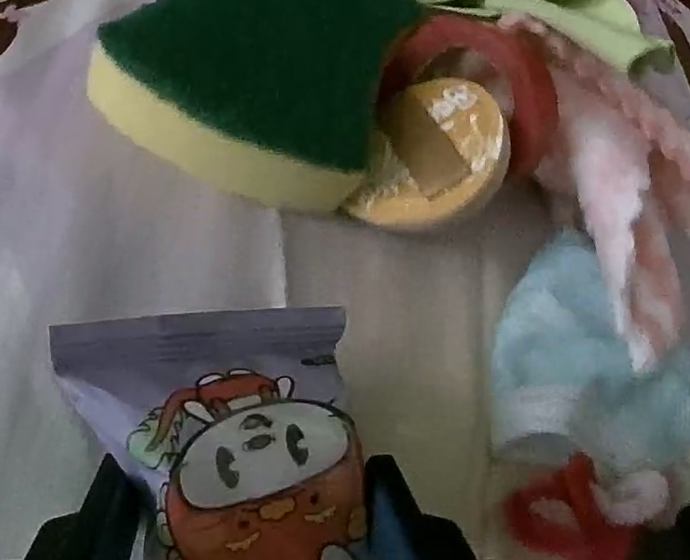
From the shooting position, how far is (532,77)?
14.6cm

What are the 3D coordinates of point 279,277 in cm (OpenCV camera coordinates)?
(-1.7, -0.1, 14.8)

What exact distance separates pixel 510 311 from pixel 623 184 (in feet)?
0.168

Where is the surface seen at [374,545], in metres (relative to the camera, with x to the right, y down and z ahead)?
(0.007, 0.051, 0.103)

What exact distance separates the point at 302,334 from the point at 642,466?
108 millimetres

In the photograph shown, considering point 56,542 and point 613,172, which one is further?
point 613,172

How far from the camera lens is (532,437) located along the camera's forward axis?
138mm

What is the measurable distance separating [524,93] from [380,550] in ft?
0.390

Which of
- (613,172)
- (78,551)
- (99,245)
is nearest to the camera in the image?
(78,551)

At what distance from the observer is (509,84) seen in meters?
0.145

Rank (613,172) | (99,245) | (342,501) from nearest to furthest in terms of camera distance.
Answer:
(342,501)
(99,245)
(613,172)

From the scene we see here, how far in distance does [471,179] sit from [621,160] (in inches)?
2.20

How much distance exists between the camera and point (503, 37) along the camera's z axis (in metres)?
0.144

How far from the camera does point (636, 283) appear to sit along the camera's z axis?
151mm

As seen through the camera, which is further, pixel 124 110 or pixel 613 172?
pixel 613 172

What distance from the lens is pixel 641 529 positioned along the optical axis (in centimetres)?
12.9

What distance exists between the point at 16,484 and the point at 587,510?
13.8cm

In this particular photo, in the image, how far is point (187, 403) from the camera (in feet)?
0.319

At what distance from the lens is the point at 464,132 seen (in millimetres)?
144

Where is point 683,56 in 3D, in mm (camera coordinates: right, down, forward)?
(249, -161, 339)

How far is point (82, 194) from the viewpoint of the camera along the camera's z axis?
0.135m

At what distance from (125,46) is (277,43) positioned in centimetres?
4.0

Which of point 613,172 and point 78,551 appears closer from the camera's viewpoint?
point 78,551
